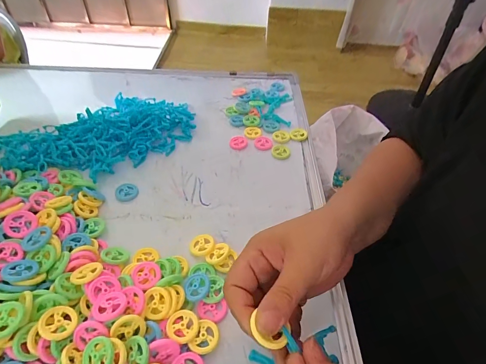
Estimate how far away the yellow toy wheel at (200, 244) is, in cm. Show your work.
Edges: (189, 245), (214, 245)
Physical size ≈ 3.0 cm
Size in pixels = 214 - 189 = 25 px
Focal length ≈ 300 px
Distance from the camera = focal length * physical size / size in pixels = 300 * 3.0 / 25 = 36.0 cm
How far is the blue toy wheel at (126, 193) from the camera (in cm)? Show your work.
Edges: (115, 192), (138, 192)
Physical size ≈ 3.3 cm
Size in pixels = 138 - 115 = 23 px
Distance from the camera = focal length * physical size / size in pixels = 300 * 3.3 / 23 = 43.0 cm
